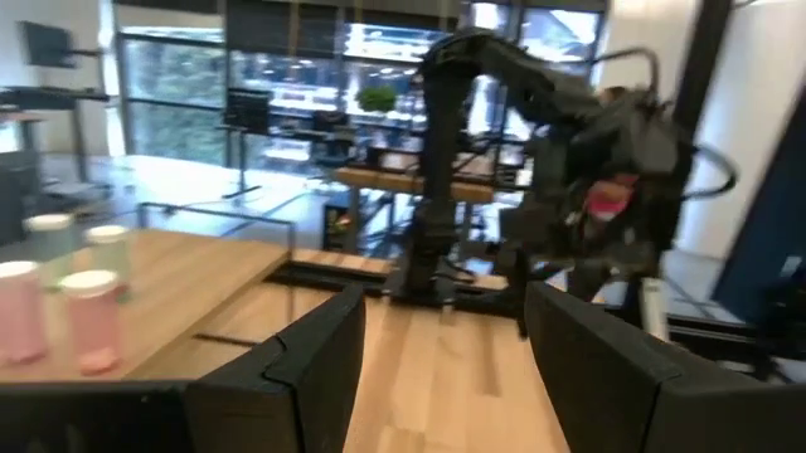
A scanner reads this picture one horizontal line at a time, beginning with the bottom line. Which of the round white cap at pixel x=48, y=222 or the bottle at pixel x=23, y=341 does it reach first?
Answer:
The bottle.
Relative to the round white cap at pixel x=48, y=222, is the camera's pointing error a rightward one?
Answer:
Yes.
